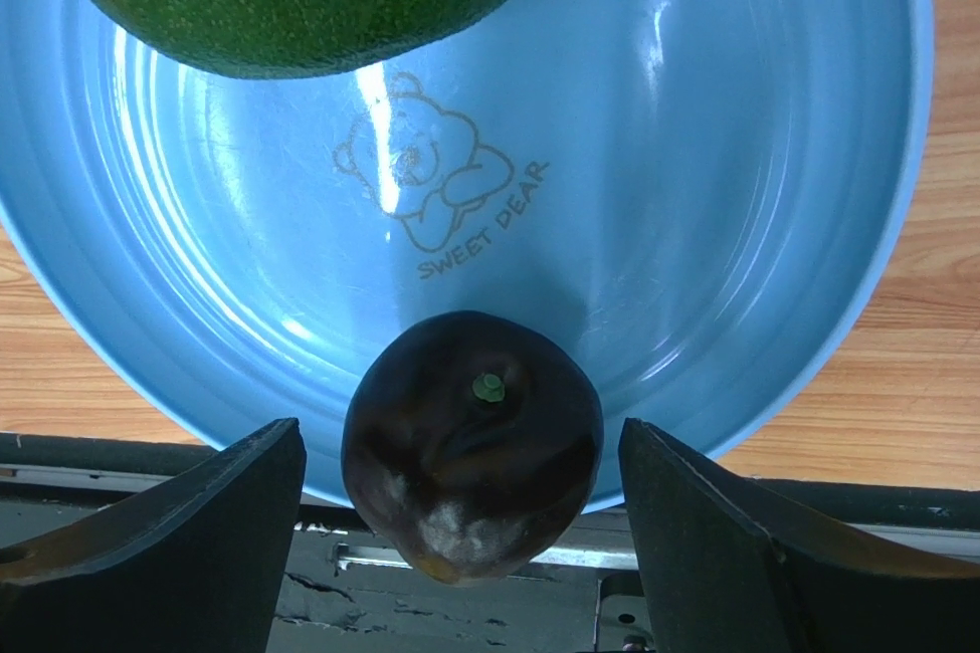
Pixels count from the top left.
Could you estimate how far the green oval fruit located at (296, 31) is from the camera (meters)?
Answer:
0.090 meters.
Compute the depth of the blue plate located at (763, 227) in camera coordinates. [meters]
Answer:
0.144 meters.
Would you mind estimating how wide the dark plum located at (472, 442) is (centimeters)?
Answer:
6.0 centimeters.
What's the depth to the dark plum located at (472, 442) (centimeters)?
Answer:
13.9 centimeters.
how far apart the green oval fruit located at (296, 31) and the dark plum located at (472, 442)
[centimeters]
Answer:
8.5 centimeters.
